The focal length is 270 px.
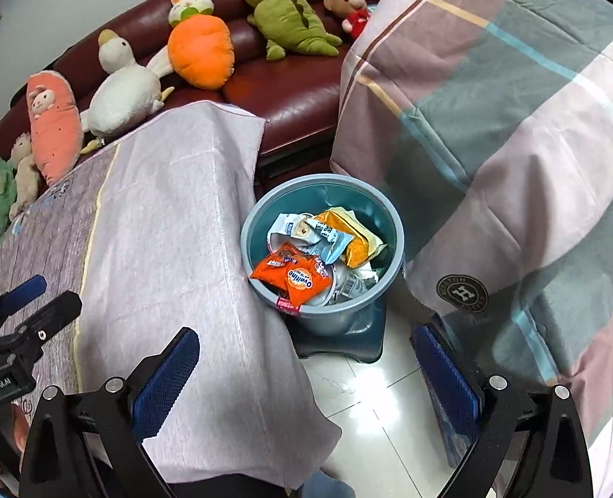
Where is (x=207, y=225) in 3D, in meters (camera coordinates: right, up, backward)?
(-0.126, 0.031, -0.323)

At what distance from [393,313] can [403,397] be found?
0.247 metres

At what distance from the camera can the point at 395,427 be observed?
1.824 feet

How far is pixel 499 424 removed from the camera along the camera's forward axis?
0.141 feet

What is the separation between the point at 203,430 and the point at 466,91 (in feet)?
1.591

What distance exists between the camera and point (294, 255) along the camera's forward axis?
0.361m

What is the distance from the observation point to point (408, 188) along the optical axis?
0.388m

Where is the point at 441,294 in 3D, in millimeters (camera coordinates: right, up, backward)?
(201, -67, -357)

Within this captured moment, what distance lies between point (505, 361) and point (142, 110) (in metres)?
0.988

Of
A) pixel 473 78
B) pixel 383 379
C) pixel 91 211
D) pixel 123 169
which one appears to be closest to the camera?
pixel 473 78

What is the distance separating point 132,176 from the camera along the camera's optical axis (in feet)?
1.369

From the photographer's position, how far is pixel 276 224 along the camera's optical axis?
15.02 inches

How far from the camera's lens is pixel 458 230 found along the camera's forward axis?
0.948 feet

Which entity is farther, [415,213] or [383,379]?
[383,379]

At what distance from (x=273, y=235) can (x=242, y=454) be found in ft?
0.978

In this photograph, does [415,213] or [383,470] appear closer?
[415,213]

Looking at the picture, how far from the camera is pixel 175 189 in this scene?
36.9cm

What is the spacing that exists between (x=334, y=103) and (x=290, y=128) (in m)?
0.137

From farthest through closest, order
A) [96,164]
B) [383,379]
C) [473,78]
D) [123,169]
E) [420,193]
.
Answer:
[383,379] > [96,164] > [123,169] > [420,193] > [473,78]

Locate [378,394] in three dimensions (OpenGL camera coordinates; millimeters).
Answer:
(191, -384, -611)

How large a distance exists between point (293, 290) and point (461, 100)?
327mm

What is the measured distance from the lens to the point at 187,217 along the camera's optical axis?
1.102ft

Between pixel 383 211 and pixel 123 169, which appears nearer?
pixel 383 211
